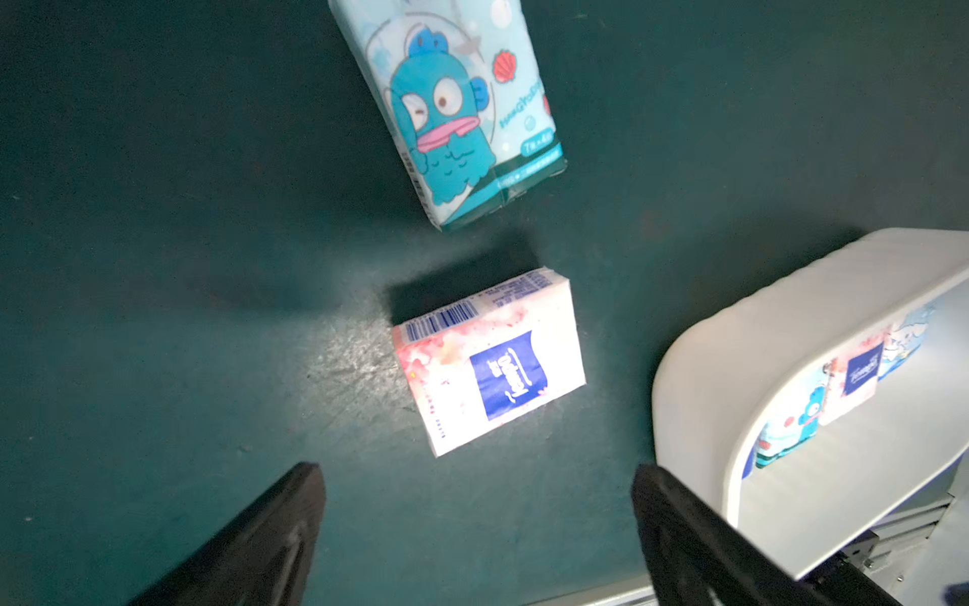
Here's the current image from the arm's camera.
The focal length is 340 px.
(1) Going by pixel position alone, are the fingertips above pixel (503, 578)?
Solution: Yes.
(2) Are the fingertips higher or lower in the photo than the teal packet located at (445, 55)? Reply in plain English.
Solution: In the photo, the fingertips appear lower than the teal packet located at (445, 55).
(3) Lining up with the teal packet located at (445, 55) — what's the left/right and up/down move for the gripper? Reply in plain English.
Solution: Centering the claw on the teal packet located at (445, 55) means moving it 1.0 cm left and 10.1 cm up.
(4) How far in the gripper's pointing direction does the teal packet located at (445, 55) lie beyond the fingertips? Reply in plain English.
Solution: Depth-wise, along the approach, the teal packet located at (445, 55) lies in front of the fingers by 5.3 cm.
